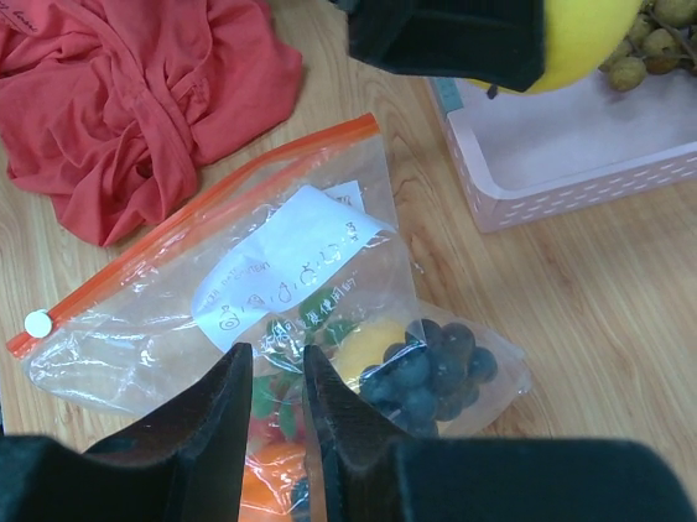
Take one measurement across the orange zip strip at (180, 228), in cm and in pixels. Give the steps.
Physical span ≈ 21.5 cm
Endpoints: (52, 308), (365, 115)
Apparent span = √((365 − 52)² + (308 − 115)²) = 368 px
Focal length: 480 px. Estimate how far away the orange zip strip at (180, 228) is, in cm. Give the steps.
Distance from the camera = focal length × physical span ÷ apparent span = 480 × 21.5 ÷ 368 = 28.0 cm
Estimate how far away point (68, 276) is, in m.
0.410
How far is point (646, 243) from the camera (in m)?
0.330
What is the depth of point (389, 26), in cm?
15.2
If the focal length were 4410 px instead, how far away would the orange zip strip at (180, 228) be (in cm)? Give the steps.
Distance from the camera = focal length × physical span ÷ apparent span = 4410 × 21.5 ÷ 368 = 257.6 cm
